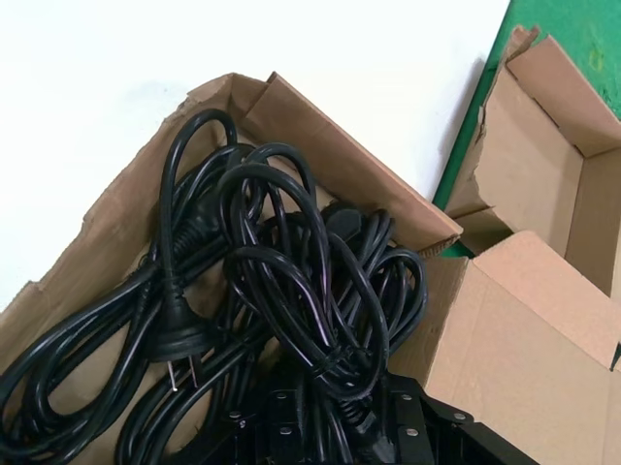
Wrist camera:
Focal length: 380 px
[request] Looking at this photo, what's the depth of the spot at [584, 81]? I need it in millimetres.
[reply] Roughly 412 mm.
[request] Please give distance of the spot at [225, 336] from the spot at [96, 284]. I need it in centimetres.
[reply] Roughly 7 cm.
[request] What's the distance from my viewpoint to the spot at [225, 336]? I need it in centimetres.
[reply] Roughly 22 cm.
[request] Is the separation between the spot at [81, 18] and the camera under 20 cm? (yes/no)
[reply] No.
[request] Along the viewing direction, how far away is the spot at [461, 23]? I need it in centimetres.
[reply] Roughly 43 cm.
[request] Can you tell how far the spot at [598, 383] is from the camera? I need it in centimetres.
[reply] Roughly 32 cm.
